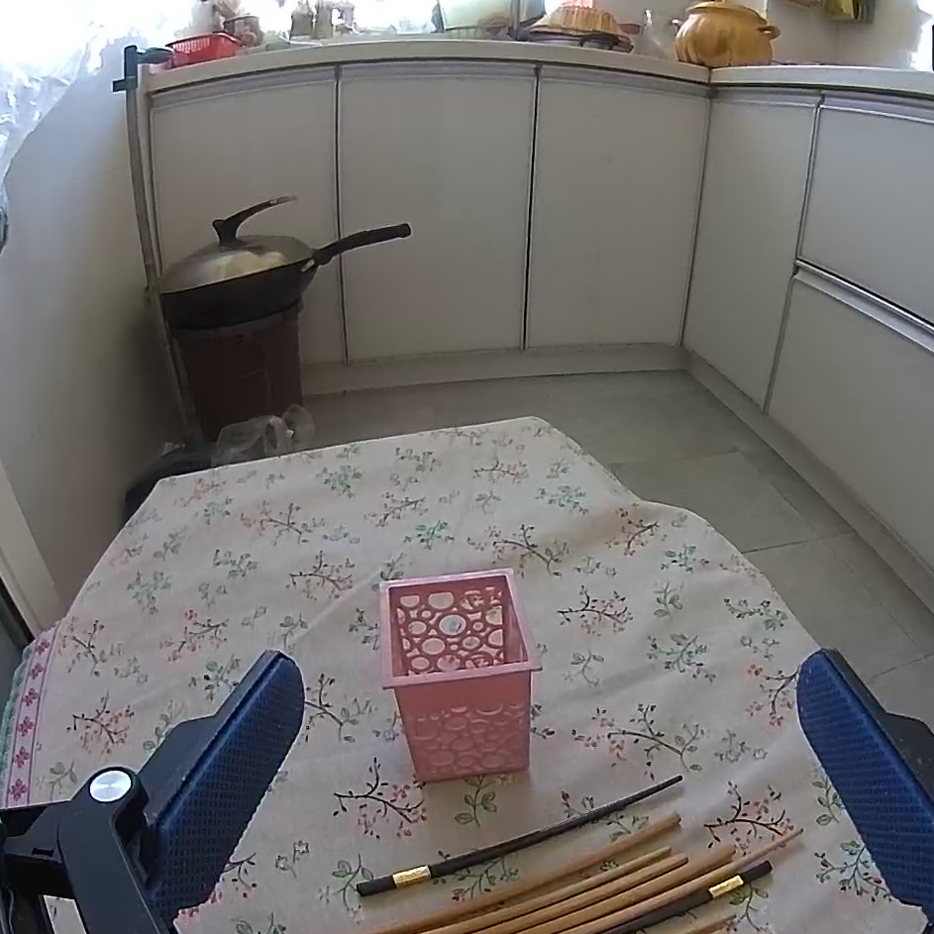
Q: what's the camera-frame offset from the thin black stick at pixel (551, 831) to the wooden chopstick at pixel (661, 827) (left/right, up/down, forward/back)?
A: 62 mm to the right, 1 mm up, 0 mm back.
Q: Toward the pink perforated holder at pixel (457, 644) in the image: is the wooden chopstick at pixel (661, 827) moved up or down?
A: Up.
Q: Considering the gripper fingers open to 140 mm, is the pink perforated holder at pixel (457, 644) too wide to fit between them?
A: No.
